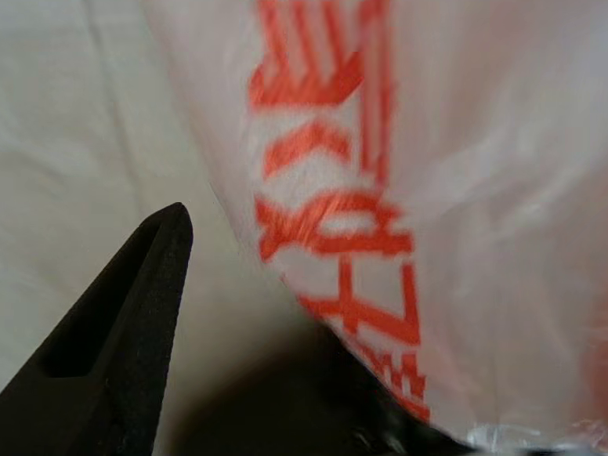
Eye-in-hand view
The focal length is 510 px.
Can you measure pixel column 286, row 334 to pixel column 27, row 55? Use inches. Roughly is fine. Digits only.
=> 14
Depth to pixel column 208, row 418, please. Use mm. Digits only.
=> 547
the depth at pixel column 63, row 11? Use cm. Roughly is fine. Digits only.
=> 35
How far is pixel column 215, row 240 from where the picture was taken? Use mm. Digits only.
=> 484
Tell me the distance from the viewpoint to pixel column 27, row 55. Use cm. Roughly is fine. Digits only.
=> 36
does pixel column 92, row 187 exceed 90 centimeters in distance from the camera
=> no
